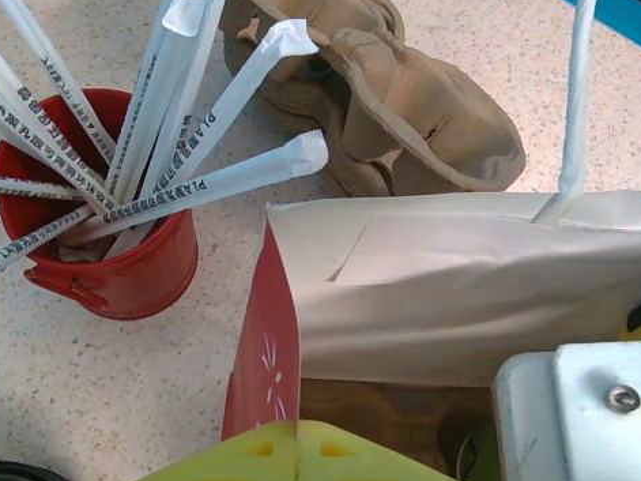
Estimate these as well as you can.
- For this image, determine the depth of point (21,66). I need it in cm. Spell it out.
- Thirty-nine centimetres.
- I'd like the distance from the camera to point (191,368). I need it in cm. Spell it out.
- Thirty-three centimetres.
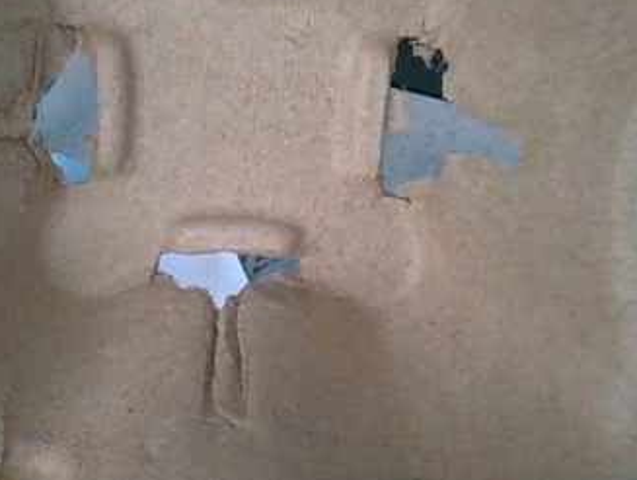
- For this image, determine the depth of point (458,346). I need it in cm. Spell it out.
- Ten centimetres.
- I'd like the distance from the camera to point (624,2). I need it in cm. Spell it out.
- Eight centimetres.
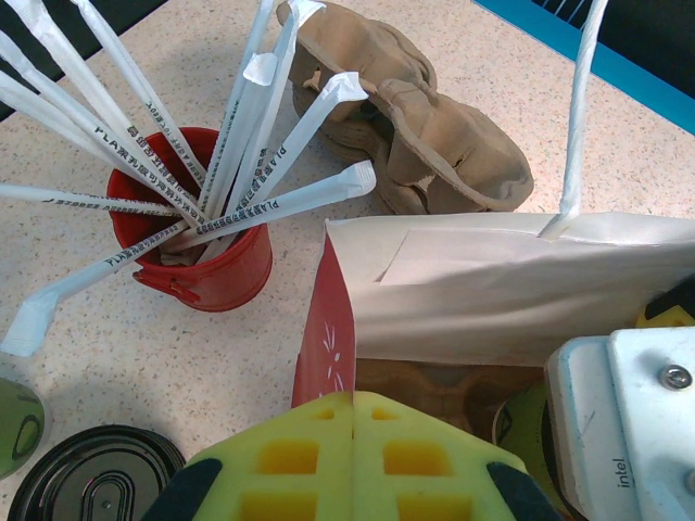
- For this image, determine the depth of point (658,197). I need it in cm. Spell it out.
- Forty-four centimetres.
- I'd like the distance from the camera to point (520,188). I need it in cm. Spell it out.
- Twenty-eight centimetres.
